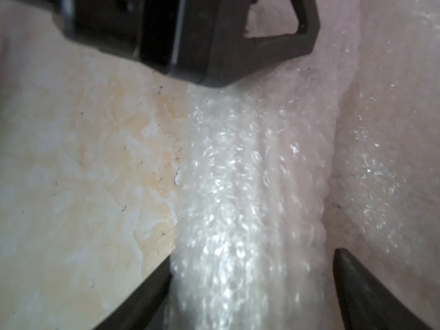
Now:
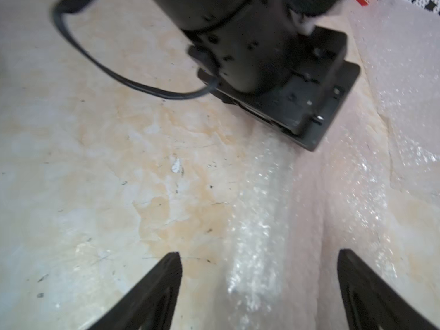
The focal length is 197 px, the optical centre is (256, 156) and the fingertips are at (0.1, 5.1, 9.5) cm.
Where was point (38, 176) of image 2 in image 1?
[47, 212]
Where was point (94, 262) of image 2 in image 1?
[97, 315]
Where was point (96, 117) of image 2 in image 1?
[94, 130]
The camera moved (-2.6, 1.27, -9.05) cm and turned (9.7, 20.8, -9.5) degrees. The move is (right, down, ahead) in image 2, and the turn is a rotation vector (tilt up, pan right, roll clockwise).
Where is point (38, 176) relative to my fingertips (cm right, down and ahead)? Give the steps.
In image 1: (47, 212)
Lens distortion: small
Without the rotation = (47, 212) rotated by (-9.7, -20.8, 9.5) degrees = (-280, 237)
Shift in x = -280 - 38 = -318 px
Pixels from centre = -280 - 256 = -536 px
Depth = (focal length * move right - pixels from centre * move ahead) / shift = (197 * (-2.6) - (-536) * (-9.05)) / (-318) = (-512.2 - 4850.8) / (-318) = -5363 / (-318) = 16.9 cm
Right of the camera ≈ -18.8 cm
Down from the camera ≈ 1.6 cm
Offset = (right, down, depth) - fingertips = (-18.8, 1.6, 16.9) - (0.1, 5.1, 9.5) = (-18.9, -3.5, 7.4) cm
Is that point where the fingertips would close? no
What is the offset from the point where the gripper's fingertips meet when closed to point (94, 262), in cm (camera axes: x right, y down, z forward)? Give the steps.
In image 1: (97, 315)
Lens distortion: small
Without the rotation = (97, 315) rotated by (-9.7, -20.8, 9.5) degrees = (-230, 462)
Shift in x = -230 - 94 = -324 px
Pixels from centre = -230 - 256 = -486 px
Depth = (focal length * move right - pixels from centre * move ahead) / shift = (197 * (-2.6) - (-486) * (-9.05)) / (-324) = (-512.2 - 4398.3) / (-324) = -4910.5 / (-324) = 15.2 cm
Right of the camera ≈ -12.6 cm
Down from the camera ≈ 7.7 cm
Offset = (right, down, depth) - fingertips = (-12.6, 7.7, 15.2) - (0.1, 5.1, 9.5) = (-12.7, 2.6, 5.7) cm
Is that point where the fingertips would close? no
